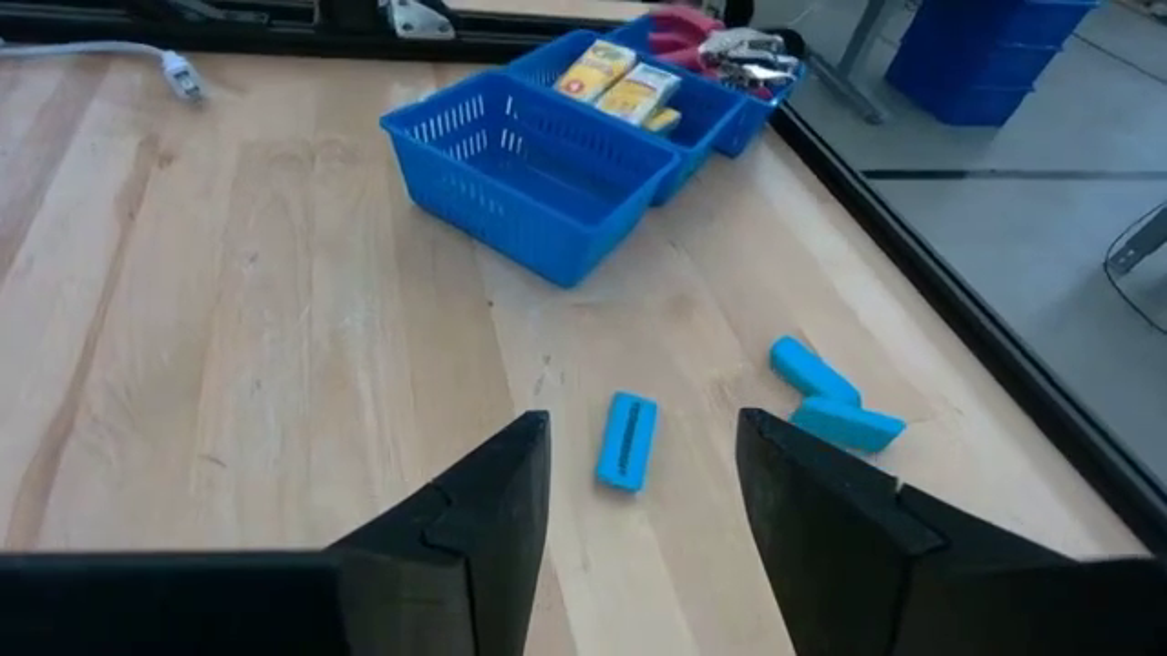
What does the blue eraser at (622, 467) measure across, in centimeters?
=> 2.2 centimeters
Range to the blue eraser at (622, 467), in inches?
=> 10.6 inches
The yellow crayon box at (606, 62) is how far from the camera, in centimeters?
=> 45.2 centimeters
